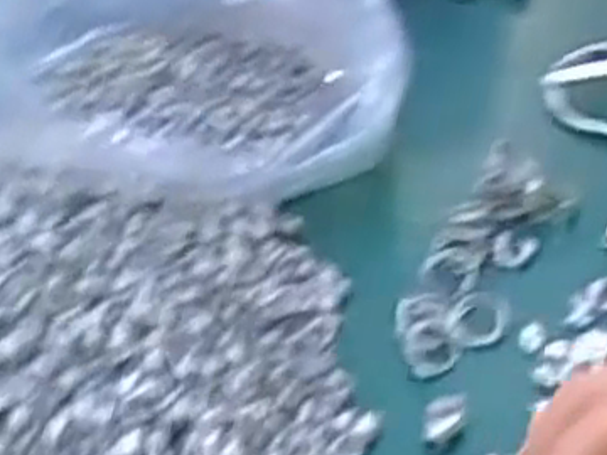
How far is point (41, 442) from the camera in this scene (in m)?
0.40

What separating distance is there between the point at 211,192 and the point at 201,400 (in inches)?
4.17

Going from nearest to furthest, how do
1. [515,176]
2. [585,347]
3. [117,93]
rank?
[585,347], [515,176], [117,93]

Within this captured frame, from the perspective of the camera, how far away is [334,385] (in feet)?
1.44

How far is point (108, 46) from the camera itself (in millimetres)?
587

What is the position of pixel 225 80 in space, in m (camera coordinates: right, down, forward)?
(-0.037, -0.069, 0.566)

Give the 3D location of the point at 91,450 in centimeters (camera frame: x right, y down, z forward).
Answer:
(-7.1, 7.5, 40.5)

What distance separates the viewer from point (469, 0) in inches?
23.85

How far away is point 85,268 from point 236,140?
11.5cm

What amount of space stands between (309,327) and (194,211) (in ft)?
0.24

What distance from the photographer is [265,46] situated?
584mm

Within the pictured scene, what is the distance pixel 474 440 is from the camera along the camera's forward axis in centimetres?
41.2

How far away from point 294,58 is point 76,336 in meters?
0.21

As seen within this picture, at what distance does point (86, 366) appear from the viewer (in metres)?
0.42

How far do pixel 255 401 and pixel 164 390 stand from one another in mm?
33

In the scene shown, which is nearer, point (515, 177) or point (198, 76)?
point (515, 177)

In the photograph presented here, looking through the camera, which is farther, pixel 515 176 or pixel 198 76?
pixel 198 76

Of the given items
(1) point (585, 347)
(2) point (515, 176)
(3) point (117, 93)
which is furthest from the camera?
(3) point (117, 93)

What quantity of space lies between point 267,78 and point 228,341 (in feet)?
0.56

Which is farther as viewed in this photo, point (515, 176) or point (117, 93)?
point (117, 93)

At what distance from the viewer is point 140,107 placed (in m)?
0.55

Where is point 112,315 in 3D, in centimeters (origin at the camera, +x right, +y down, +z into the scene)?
(-7.0, 3.2, 44.1)

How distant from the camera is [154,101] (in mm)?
552
